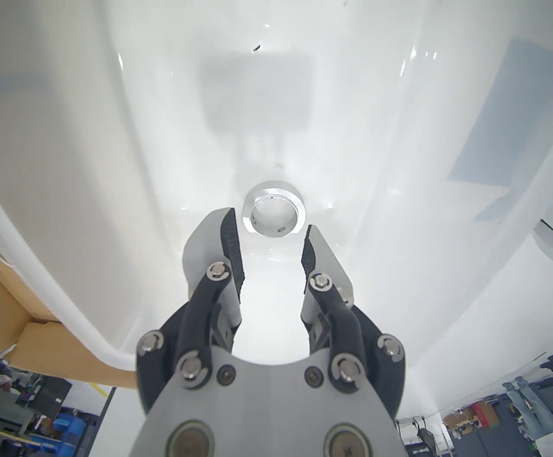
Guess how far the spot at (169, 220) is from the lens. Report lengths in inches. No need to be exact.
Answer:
7 inches
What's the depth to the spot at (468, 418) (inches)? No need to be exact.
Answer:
95 inches
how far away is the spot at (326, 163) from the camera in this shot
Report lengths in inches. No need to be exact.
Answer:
6 inches
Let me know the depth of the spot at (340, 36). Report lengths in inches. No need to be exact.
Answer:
4 inches
